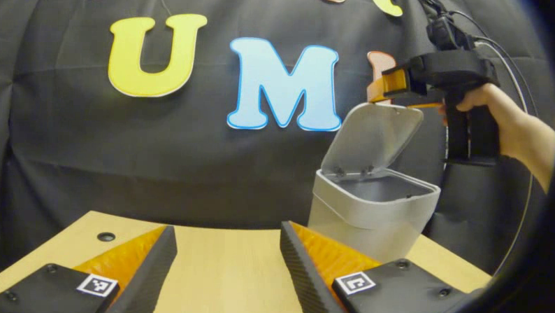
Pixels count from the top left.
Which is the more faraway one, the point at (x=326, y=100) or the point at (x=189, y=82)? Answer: point at (x=326, y=100)
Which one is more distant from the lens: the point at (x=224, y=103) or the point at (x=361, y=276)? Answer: point at (x=224, y=103)
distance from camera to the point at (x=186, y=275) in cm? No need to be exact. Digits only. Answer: 47
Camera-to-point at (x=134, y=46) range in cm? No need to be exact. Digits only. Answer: 55
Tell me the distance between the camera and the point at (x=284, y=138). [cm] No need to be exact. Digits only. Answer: 74
